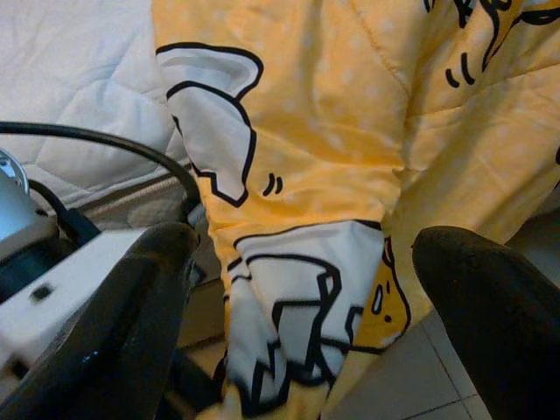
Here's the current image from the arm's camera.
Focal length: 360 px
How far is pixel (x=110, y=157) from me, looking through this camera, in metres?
0.338 metres
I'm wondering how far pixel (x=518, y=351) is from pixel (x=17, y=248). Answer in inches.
6.4 inches
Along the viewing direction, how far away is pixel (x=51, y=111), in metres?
0.346 metres
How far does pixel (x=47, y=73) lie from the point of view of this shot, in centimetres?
37.2 centimetres
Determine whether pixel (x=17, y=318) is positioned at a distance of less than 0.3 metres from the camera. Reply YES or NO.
YES
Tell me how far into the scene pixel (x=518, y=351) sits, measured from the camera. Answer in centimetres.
6.5 centimetres
